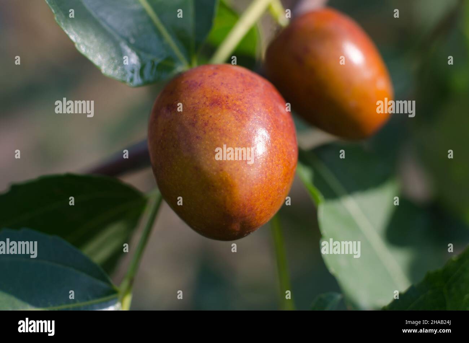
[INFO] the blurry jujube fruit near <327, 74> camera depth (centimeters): 13.0
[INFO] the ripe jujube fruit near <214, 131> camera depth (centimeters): 10.4
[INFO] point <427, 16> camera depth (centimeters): 19.0
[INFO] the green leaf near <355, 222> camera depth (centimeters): 14.4
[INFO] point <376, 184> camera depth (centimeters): 15.5
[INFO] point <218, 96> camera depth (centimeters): 10.7
